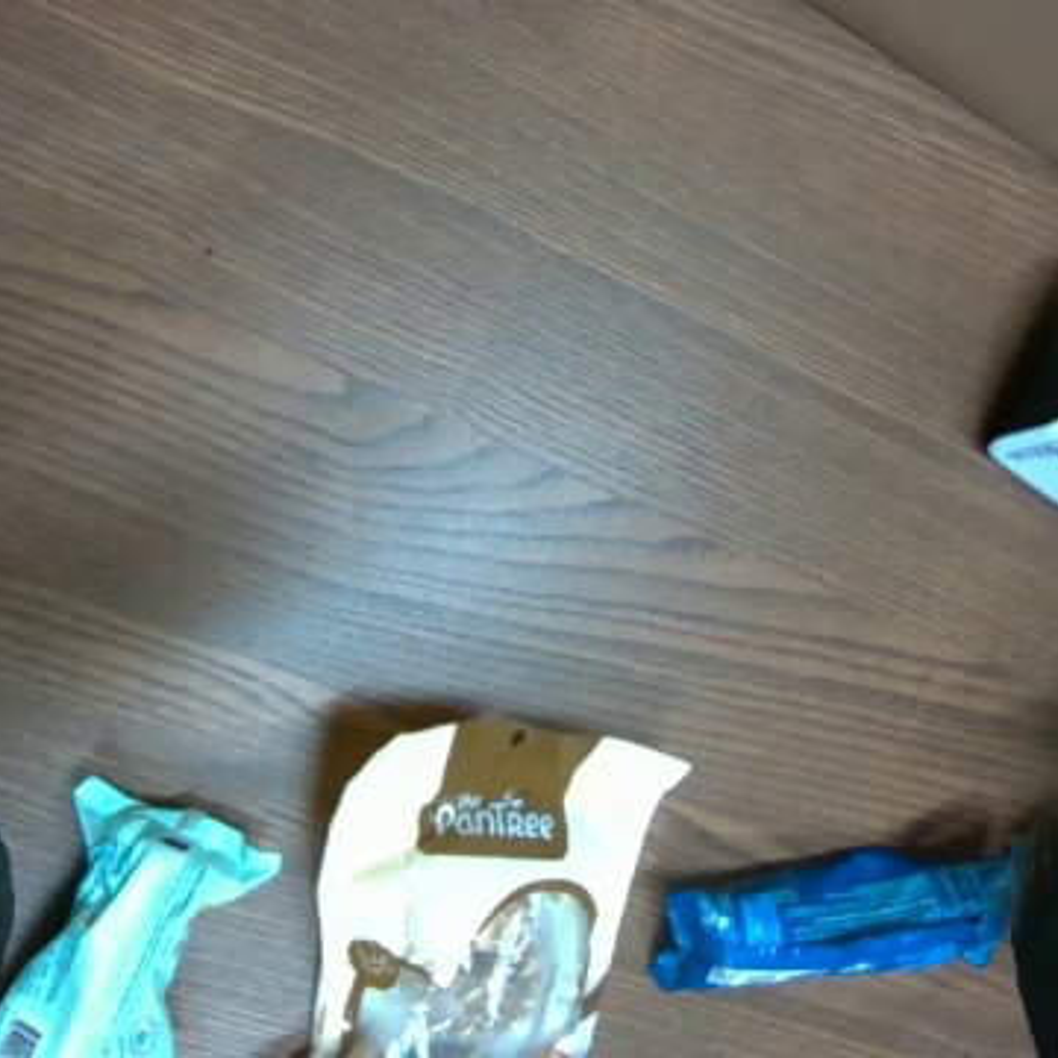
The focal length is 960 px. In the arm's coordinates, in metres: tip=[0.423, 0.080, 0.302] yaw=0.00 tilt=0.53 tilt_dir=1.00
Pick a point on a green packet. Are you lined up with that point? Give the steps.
Green packet: at (177, 865)
Where the gripper would land: (264, 598)
Gap right in the picture ~ -0.033 m
Gap up in the picture ~ -0.092 m
Picture right, in the arm's axes = (cos(yaw), sin(yaw)) = (cos(0.00), sin(0.00)) = (1.000, 0.000)
Picture up, in the arm's axes = (-sin(yaw), cos(yaw)) = (0.000, 1.000)
Move = gap right * picture right + gap up * picture up = -0.033 * (1.000, 0.000) + (-0.092) * (0.000, 1.000) = (-0.033, -0.092) m
New position = tip + move = (0.423, 0.080) + (-0.033, -0.092) = (0.390, -0.012) m
Length of the move = sqrt((-0.033)**2 + (-0.092)**2) = 0.098 m
Lined up (within 0.02 m)? 0.098 >= 0.02, so no
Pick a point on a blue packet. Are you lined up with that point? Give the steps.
Blue packet: at (877, 912)
Where the gripper would land: (264, 598)
Gap right in the picture ~ 0.277 m
Gap up in the picture ~ -0.149 m
Picture right, in the arm's axes = (cos(yaw), sin(yaw)) = (cos(0.00), sin(0.00)) = (1.000, 0.000)
Picture up, in the arm's axes = (-sin(yaw), cos(yaw)) = (0.000, 1.000)
Move = gap right * picture right + gap up * picture up = 0.277 * (1.000, 0.000) + (-0.149) * (0.000, 1.000) = (0.277, -0.149) m
New position = tip + move = (0.423, 0.080) + (0.277, -0.149) = (0.700, -0.069) m
Length of the move = sqrt(0.277**2 + (-0.149)**2) = 0.315 m
Lined up (within 0.02 m)? 0.315 >= 0.02, so no
